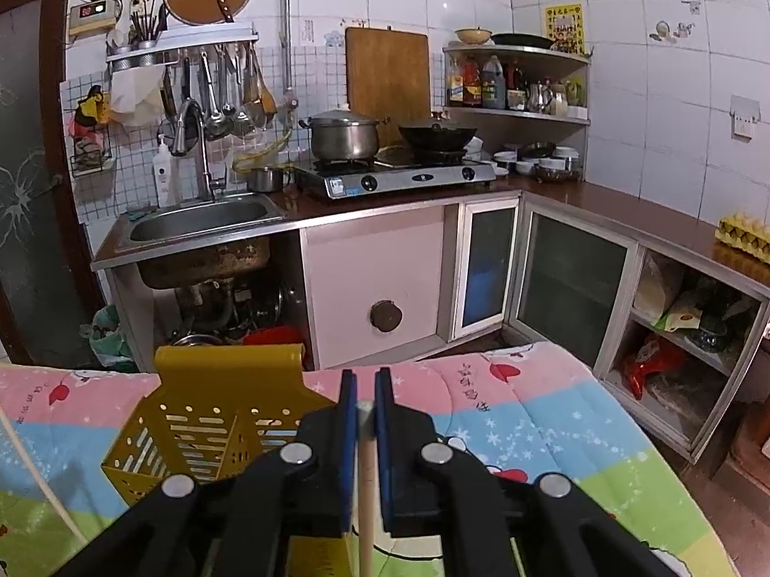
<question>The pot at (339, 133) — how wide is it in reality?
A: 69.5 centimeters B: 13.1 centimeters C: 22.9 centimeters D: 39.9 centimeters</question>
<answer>C</answer>
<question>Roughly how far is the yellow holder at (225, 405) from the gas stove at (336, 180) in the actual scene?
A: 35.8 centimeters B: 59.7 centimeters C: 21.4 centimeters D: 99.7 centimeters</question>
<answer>D</answer>
